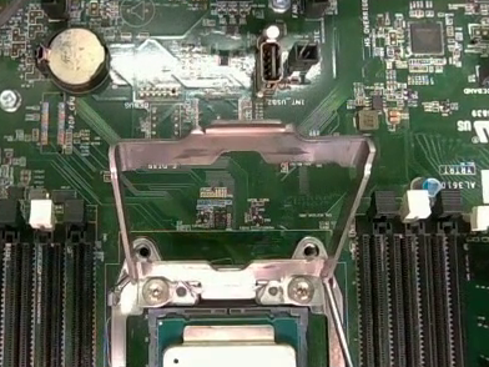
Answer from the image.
The Euclidean distance from the coin battery seen at (76, 59) to the cpu cover seen at (242, 146) measures 64 millimetres.
In this image, the depth of the cpu cover is roughly 170 millimetres.
The estimated width of the coin battery is 24 millimetres.
